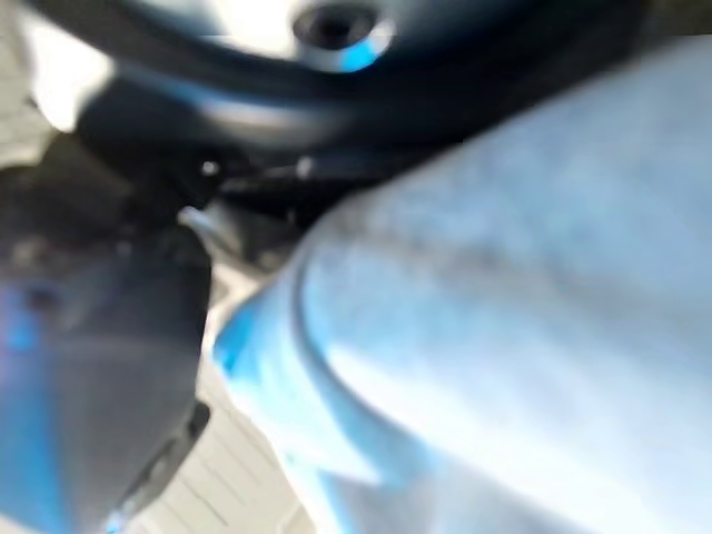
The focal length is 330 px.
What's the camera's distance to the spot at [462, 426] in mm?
From where the picture was taken, the spot at [462, 426] is about 47 mm away.
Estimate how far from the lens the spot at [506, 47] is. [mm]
From the lens, the spot at [506, 47] is about 60 mm away.
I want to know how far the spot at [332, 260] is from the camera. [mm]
From the viewpoint of this photo, the spot at [332, 260] is 66 mm away.
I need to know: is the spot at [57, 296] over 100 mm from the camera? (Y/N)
N
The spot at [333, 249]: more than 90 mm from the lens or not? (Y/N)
N
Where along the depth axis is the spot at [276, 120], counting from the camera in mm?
The spot at [276, 120] lies at roughly 63 mm from the camera.
